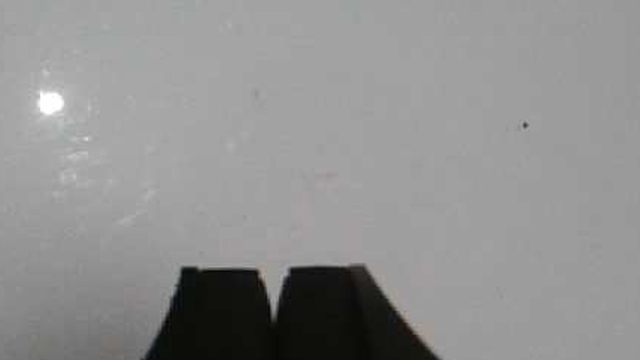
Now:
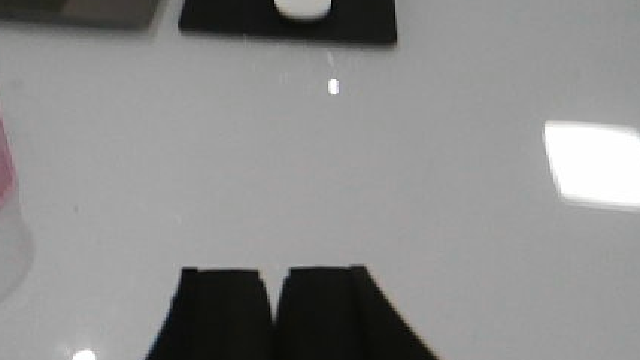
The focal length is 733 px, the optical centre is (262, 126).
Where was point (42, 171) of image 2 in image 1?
out of view
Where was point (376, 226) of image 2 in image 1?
out of view
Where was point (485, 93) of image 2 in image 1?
out of view
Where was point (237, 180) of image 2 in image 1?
out of view
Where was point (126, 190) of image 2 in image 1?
out of view
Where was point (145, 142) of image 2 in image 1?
out of view
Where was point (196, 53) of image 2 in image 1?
out of view
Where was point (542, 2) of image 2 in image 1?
out of view
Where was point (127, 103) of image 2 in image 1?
out of view
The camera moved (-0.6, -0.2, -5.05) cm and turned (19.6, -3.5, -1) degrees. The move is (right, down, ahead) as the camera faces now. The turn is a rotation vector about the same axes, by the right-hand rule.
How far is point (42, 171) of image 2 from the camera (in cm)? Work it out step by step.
Match in image 1: out of view, so can't triangulate
Estimated depth: about 54.8 cm
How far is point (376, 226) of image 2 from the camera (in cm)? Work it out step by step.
Match in image 1: out of view, so can't triangulate
Estimated depth: about 51.8 cm
